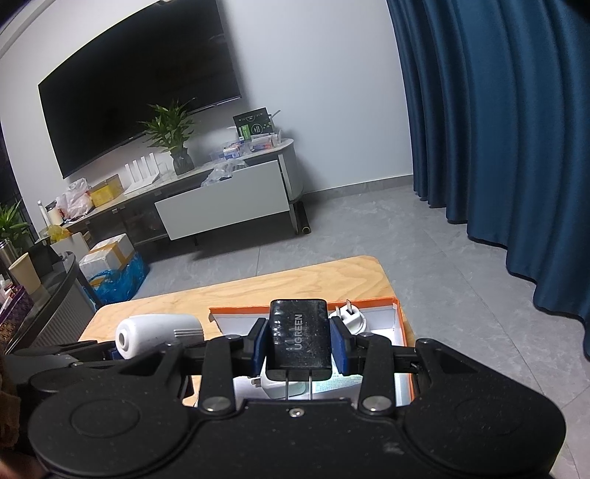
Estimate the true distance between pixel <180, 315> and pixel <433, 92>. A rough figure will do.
About 4 feet.

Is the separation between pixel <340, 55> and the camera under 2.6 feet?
No.

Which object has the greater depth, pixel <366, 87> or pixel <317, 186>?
Pixel <317, 186>.

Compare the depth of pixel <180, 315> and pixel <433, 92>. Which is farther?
Pixel <433, 92>.

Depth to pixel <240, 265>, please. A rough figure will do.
About 4 feet.

